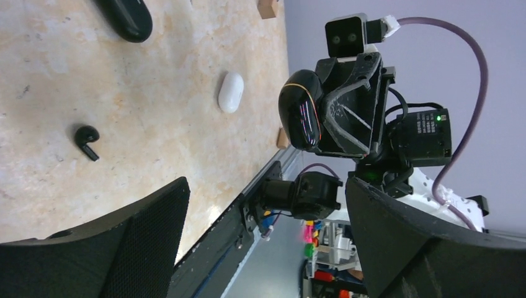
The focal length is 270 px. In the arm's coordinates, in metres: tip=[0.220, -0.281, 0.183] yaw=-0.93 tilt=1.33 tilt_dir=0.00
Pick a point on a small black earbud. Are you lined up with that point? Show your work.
Small black earbud: pixel (86, 135)
Spot straight below the gripper: (72, 173)
Gap right in the picture ~ 0.003 m
Gap up in the picture ~ 0.031 m
Picture right, in the arm's axes = (cos(yaw), sin(yaw)) = (cos(-0.93), sin(-0.93)) = (0.598, -0.802)
Picture up, in the arm's axes = (-sin(yaw), cos(yaw)) = (0.802, 0.598)
Move = gap right * picture right + gap up * picture up = 0.003 * (0.598, -0.802) + 0.031 * (0.802, 0.598) = (0.027, 0.016) m
Goal = tip + move = (0.220, -0.281) + (0.027, 0.016) = (0.247, -0.265) m
Length of the move = sqrt(0.027**2 + 0.016**2) = 0.031 m
Lined up (within 0.02 m)? 0.031 >= 0.02, so no
